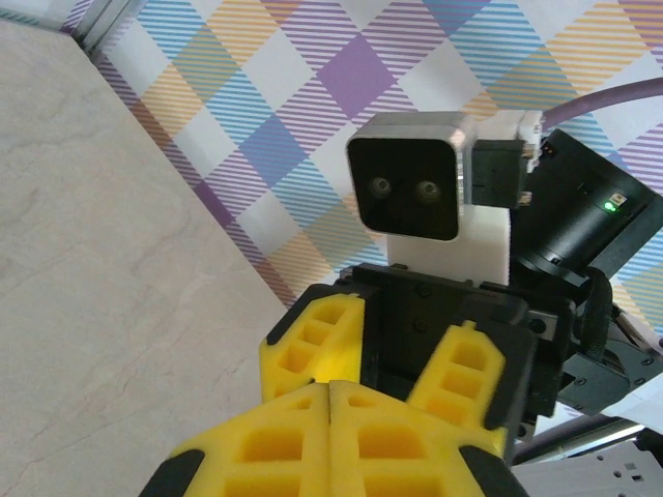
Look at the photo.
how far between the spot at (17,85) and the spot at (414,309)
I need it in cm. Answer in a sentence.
I get 55.0cm.
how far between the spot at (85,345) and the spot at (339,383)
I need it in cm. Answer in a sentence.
I get 35.8cm.
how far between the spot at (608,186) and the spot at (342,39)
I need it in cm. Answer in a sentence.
I get 51.2cm.
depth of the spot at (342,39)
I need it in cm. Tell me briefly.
59.6cm.
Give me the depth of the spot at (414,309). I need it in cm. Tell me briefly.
Approximately 16.5cm.
